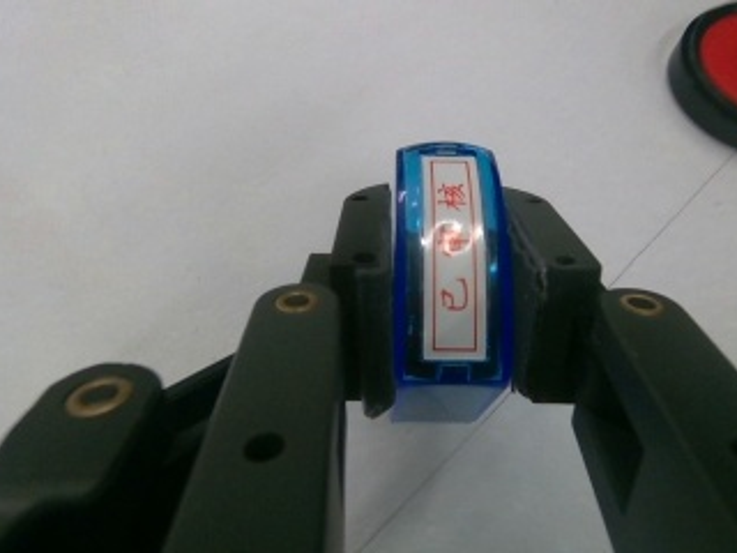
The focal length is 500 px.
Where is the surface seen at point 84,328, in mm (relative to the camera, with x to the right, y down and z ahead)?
(-88, 16, 162)

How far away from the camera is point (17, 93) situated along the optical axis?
20.1cm

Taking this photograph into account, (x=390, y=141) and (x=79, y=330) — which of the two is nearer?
(x=79, y=330)

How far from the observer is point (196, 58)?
0.673ft

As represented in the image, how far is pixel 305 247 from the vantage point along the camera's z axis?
170 mm

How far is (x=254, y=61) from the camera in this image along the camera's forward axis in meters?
0.203

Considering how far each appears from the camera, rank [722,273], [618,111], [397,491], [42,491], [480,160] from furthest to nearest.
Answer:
[618,111]
[722,273]
[397,491]
[480,160]
[42,491]

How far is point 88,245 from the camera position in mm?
174

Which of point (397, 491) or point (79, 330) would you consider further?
point (79, 330)

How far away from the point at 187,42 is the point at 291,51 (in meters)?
0.043

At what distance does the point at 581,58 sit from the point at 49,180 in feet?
0.681

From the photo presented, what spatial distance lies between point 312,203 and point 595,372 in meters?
0.120

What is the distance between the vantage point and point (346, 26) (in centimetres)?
20.9

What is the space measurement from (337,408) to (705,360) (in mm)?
49

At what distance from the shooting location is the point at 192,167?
0.185 m

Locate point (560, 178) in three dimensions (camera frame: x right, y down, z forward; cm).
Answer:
(7.0, -3.5, 17.6)

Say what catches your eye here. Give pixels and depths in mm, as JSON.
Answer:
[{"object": "blue translucent plastic stamp", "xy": [450, 282], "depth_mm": 96}]

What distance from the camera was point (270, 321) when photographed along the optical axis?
0.248 ft
